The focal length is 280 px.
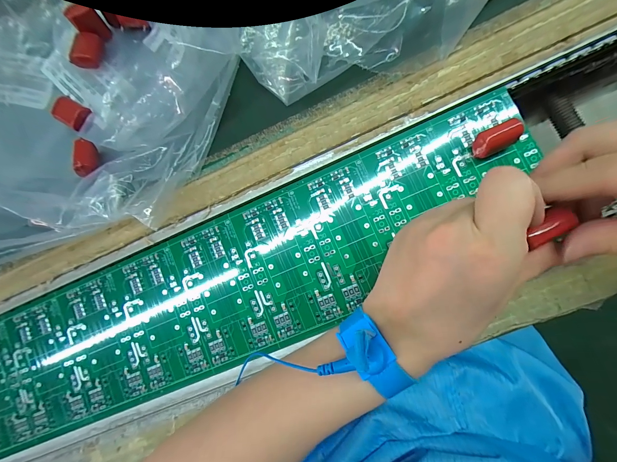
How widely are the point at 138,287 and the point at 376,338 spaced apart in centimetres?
21.6

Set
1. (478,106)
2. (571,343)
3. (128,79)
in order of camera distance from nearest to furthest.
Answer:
(478,106) → (128,79) → (571,343)

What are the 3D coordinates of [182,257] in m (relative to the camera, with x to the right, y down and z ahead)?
(-0.113, 0.024, 0.250)

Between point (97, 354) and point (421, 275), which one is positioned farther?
point (97, 354)

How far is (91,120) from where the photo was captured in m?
0.251

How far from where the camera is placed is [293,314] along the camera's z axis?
235 millimetres

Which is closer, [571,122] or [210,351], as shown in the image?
[210,351]

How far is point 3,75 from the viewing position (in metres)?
0.271

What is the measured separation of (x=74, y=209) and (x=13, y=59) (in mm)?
174

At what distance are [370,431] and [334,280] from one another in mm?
192

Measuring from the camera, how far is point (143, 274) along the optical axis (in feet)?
0.838

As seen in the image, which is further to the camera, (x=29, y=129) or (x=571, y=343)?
(x=571, y=343)

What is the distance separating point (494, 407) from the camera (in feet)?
1.014

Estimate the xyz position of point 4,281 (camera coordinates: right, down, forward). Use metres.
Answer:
(-0.277, 0.046, 0.256)

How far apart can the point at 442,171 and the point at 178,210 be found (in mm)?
223

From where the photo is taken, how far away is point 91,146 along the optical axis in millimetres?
248

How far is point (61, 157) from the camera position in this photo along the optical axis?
0.279 m

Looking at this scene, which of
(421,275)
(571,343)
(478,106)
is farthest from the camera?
(571,343)

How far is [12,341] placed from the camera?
27.1 centimetres

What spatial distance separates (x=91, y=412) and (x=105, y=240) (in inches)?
6.30

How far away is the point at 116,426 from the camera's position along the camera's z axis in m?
0.242

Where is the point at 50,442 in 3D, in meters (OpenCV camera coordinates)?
(-0.239, 0.197, 0.260)
